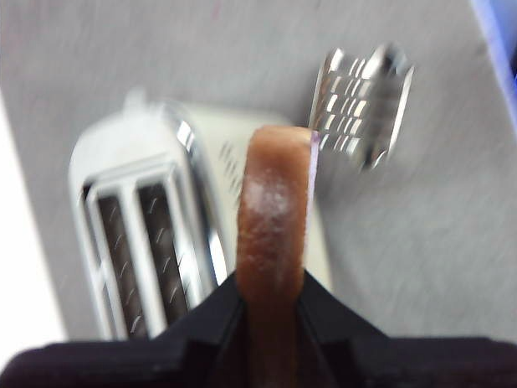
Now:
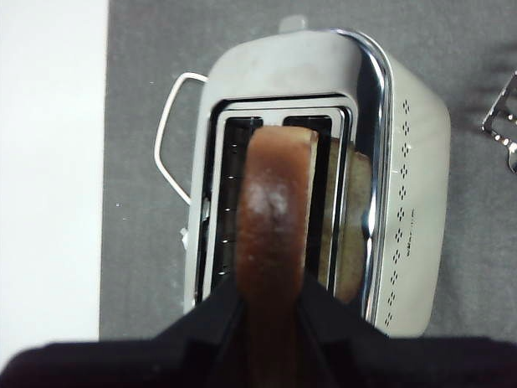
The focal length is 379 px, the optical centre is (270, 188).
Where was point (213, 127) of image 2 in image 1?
[88, 203]
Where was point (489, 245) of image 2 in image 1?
[359, 230]
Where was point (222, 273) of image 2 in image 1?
[131, 325]
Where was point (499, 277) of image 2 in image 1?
[374, 254]
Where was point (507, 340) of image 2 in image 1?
[395, 305]
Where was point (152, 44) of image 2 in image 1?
[51, 128]
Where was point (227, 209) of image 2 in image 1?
[121, 268]
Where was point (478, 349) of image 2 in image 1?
on the gripper
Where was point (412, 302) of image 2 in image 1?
hidden
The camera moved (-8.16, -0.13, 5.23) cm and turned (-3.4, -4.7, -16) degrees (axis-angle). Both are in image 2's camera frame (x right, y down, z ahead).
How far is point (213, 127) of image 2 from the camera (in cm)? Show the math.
Same point in image 1: (88, 203)
Lens distortion: small
Corrected for the turn = (88, 203) rotated by (3.4, 4.7, 16) degrees = (130, 136)
Shift in x = 130 − 213 = -83 px
Pixels from centre = 130 − 270 = -140 px
Depth = (focal length × move right − pixels from centre × move ahead) / shift = (379 × (-8.16) − (-140) × 5.23) / (-83) = (-3092.64 − (-732.2)) / (-83) = -2360.44 / (-83) = 28.4 cm
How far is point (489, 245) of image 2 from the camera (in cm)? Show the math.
Same point in image 1: (359, 230)
Lens distortion: small
Corrected for the turn = (359, 230) rotated by (3.4, 4.7, 16) degrees = (379, 236)
Shift in x = 379 − 489 = -110 px
Pixels from centre = 379 − 270 = 109 px
Depth = (focal length × move right − pixels from centre × move ahead) / shift = (379 × (-8.16) − 109 × 5.23) / (-110) = (-3092.64 − 570.07) / (-110) = -3662.71 / (-110) = 33.3 cm
